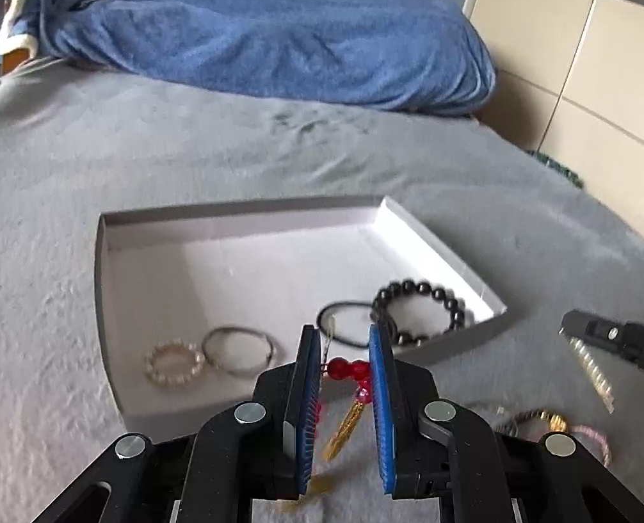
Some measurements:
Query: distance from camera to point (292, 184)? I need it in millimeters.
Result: around 495 mm
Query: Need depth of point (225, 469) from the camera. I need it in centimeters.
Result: around 5.9 cm
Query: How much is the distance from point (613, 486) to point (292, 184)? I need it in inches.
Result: around 18.8 in
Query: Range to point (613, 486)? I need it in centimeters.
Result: around 4.6 cm
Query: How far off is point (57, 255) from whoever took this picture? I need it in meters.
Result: around 0.285 m
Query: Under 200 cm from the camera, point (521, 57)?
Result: yes
